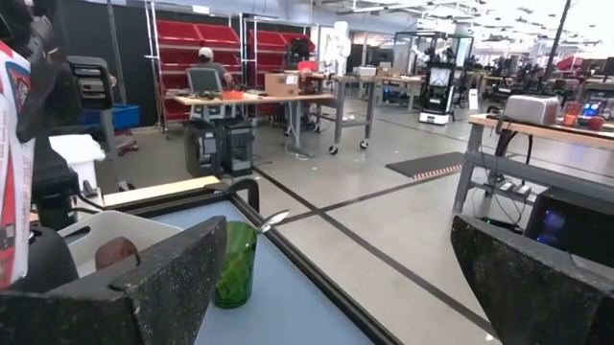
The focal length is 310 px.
in-plane offset from the tool axis to the green cup:
Left: 12 cm and down: 26 cm.
viewer distance to the green cup:
45 cm.
